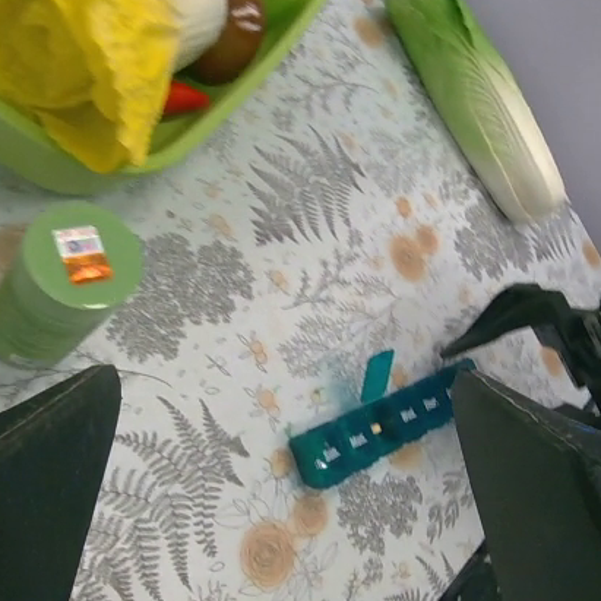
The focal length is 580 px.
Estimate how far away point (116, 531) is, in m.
0.311
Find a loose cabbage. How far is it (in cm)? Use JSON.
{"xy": [471, 94], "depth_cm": 59.8}
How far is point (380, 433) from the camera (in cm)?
41.4
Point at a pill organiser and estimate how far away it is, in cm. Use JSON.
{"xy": [379, 426], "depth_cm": 41.4}
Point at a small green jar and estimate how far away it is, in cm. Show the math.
Location: (62, 284)
Endpoints: (12, 264), (113, 315)
Span in the image = √((113 − 12)² + (315 − 264)²) = 113 px
Physical span ≈ 4.4 cm
Distance = focal length × physical span ÷ span in the image = 580 × 4.4 ÷ 113 = 22.6 cm
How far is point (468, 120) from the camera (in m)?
0.612
